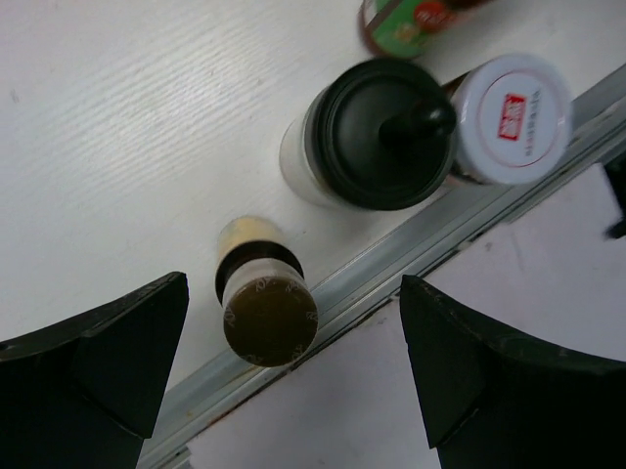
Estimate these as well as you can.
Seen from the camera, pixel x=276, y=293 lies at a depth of 0.11 m.
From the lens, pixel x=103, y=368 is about 0.09 m away.
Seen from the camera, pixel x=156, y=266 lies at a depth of 0.25 m.
